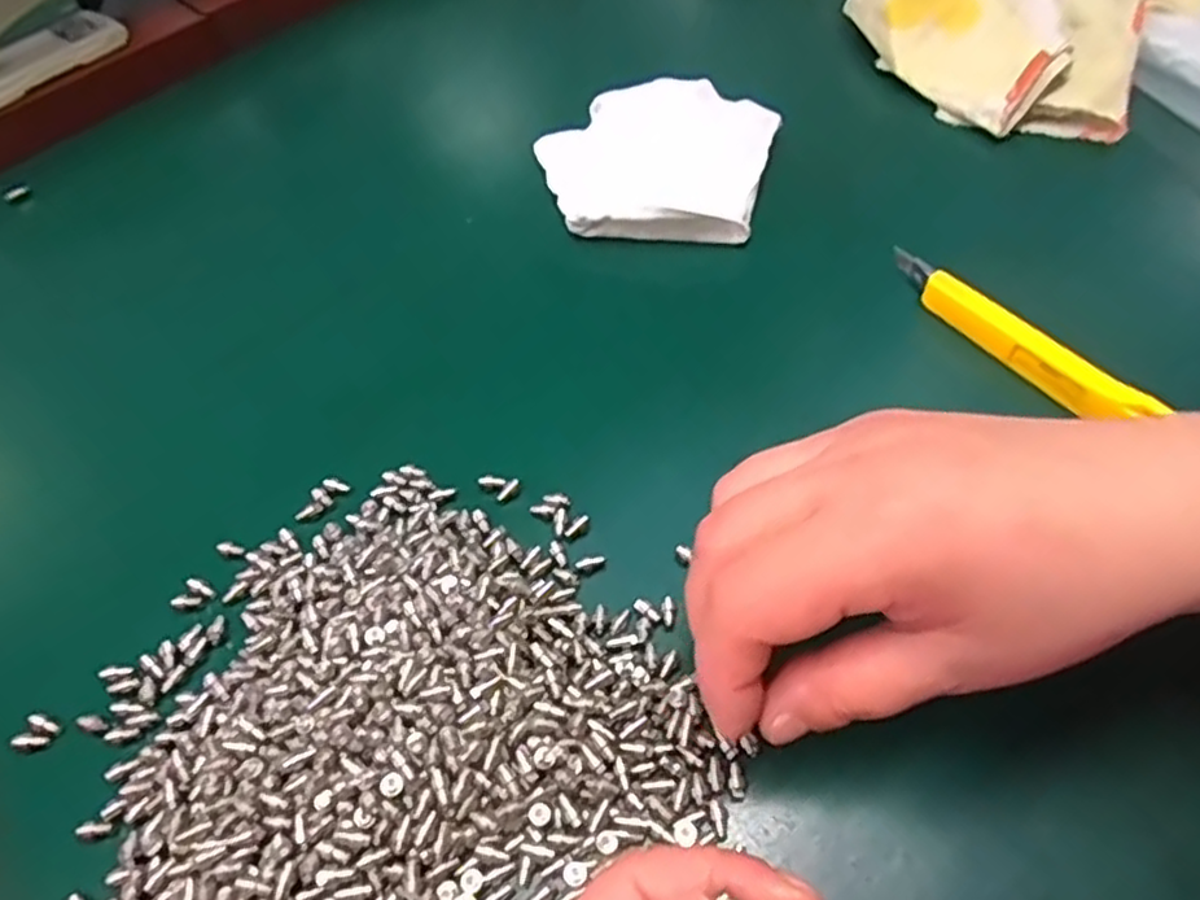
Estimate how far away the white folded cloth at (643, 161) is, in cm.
40.0
